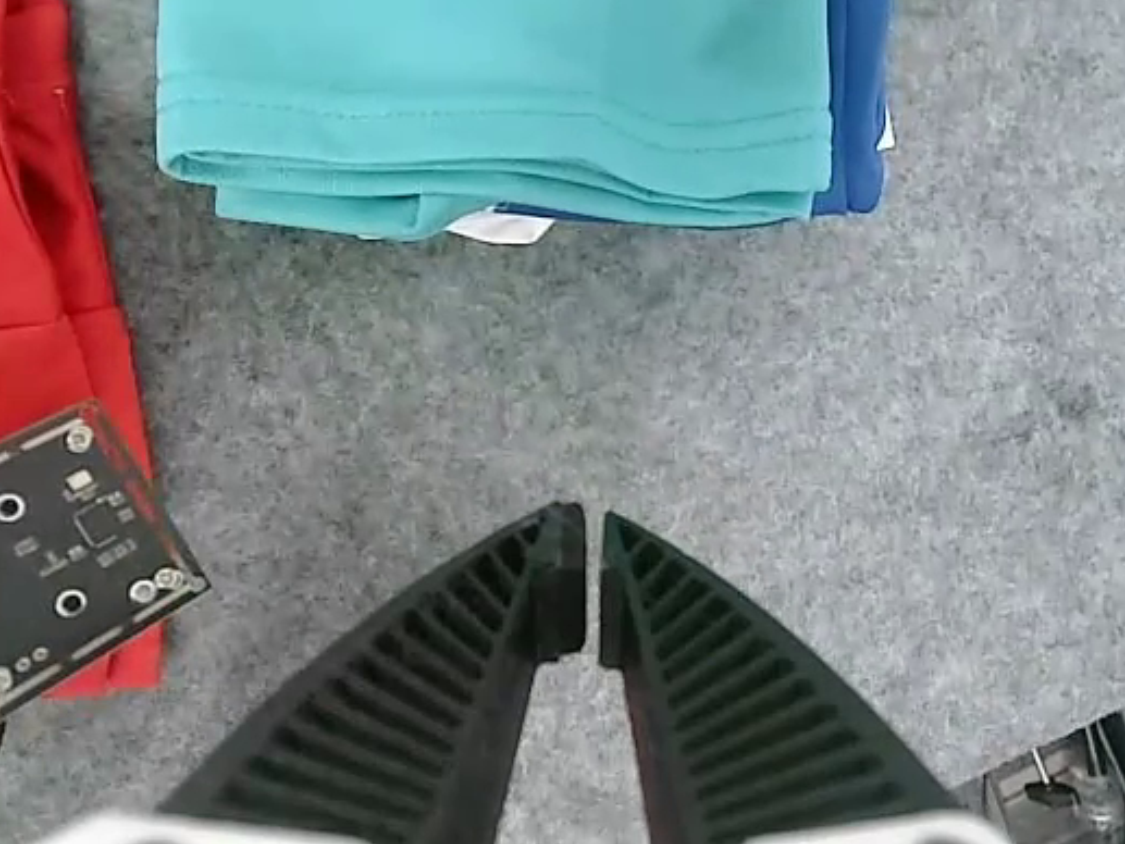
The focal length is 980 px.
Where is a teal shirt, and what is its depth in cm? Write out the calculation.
Position in the image: (505, 29)
Endpoints: (157, 47), (886, 47)
Span in pixels = 886 - 157 = 729 px
True span: about 15.6 cm
Depth = focal length * true span / span in pixels = 980 * 15.6 / 729 = 21.0 cm
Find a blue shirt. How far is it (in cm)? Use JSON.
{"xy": [871, 29], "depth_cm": 22.2}
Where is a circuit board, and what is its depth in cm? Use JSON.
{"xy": [46, 573], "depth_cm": 17.5}
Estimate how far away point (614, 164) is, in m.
0.211
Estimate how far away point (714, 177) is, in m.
0.218
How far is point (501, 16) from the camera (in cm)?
21.4
